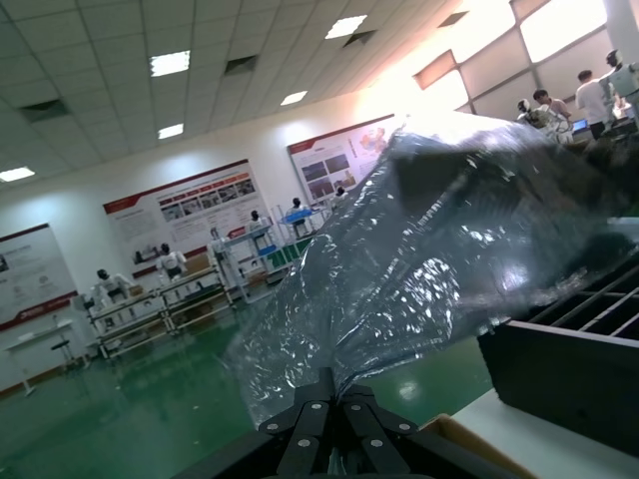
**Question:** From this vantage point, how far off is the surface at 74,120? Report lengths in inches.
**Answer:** 206.8 inches

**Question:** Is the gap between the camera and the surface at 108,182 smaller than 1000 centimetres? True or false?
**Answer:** true

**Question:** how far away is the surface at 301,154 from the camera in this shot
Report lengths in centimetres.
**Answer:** 786.0 centimetres

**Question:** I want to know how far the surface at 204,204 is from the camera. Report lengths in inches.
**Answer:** 290.5 inches

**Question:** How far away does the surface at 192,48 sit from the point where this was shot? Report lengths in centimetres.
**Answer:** 471.4 centimetres

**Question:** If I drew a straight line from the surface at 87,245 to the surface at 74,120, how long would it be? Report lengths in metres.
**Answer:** 2.338 metres

